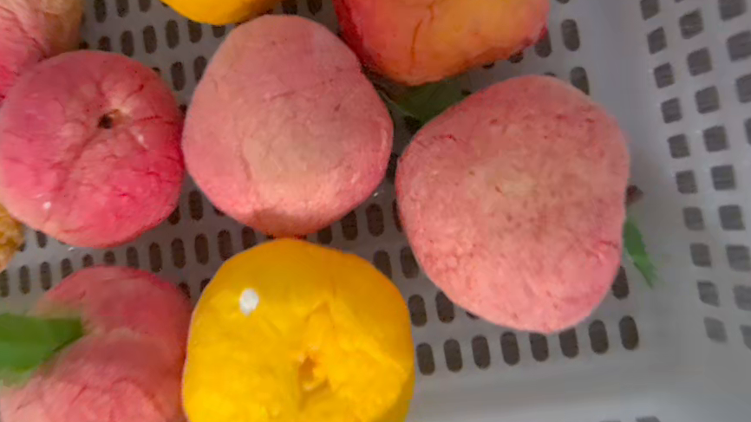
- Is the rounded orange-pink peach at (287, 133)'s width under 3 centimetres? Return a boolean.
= false
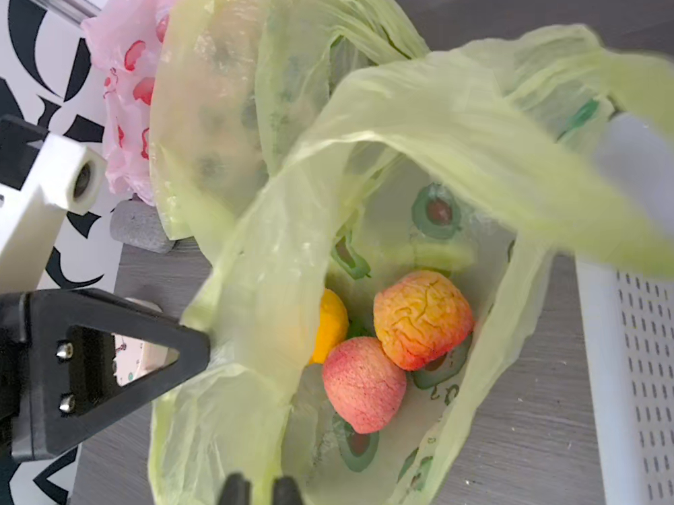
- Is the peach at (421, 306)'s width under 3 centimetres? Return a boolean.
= false
